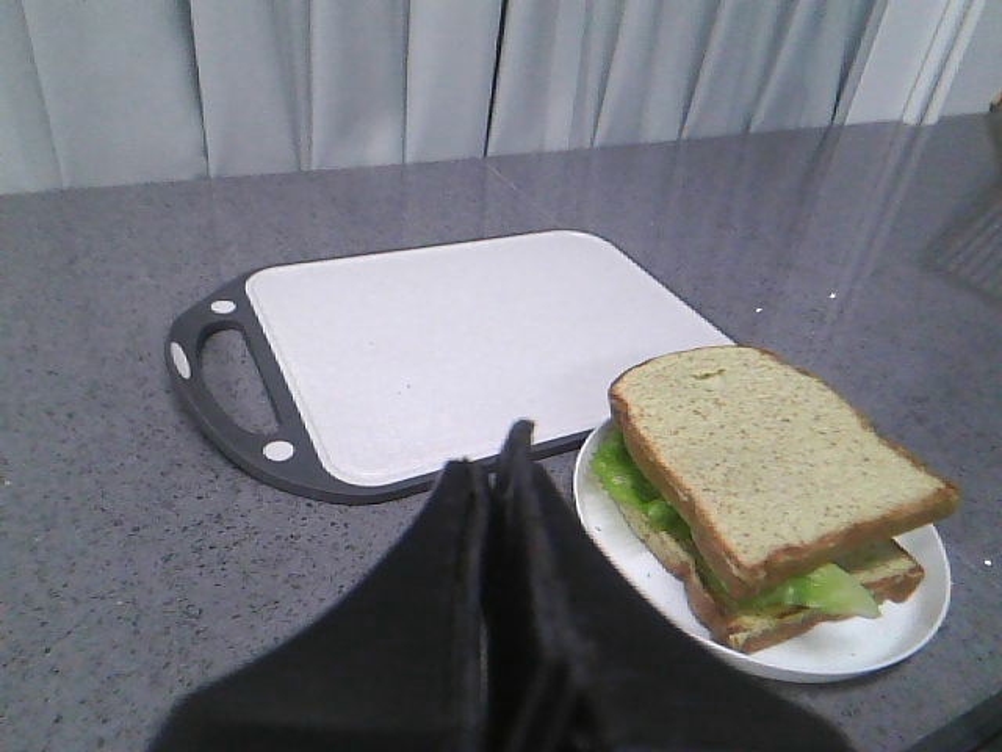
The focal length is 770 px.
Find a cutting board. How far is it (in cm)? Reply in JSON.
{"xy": [401, 361], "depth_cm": 48.2}
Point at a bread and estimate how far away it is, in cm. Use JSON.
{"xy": [780, 478], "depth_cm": 34.2}
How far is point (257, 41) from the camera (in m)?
0.646
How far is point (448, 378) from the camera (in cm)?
47.3
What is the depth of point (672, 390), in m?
0.395
